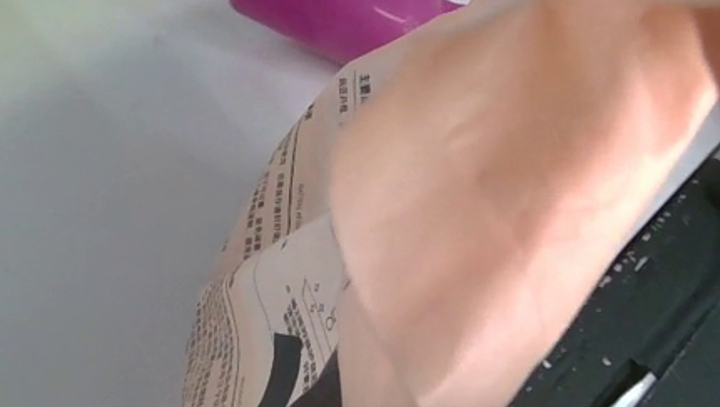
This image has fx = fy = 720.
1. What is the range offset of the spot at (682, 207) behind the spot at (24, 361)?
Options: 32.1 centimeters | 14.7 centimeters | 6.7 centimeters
14.7 centimeters
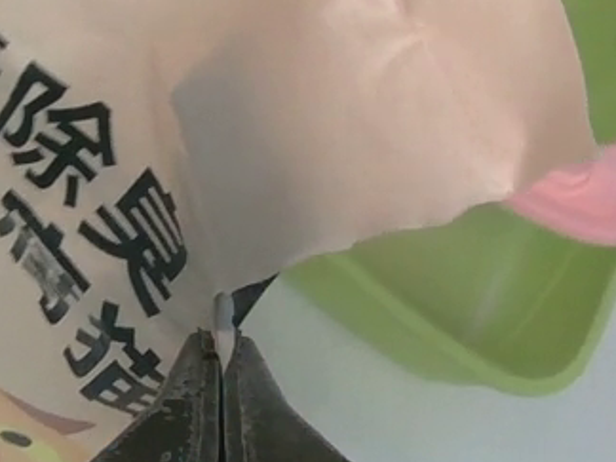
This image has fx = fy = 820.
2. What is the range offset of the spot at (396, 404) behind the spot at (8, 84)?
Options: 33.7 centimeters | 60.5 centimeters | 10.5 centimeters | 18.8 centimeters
33.7 centimeters
